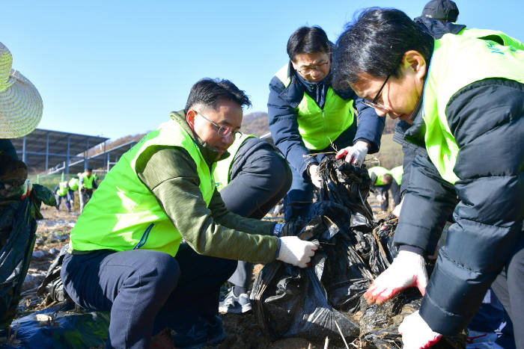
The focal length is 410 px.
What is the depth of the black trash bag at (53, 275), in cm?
238.1
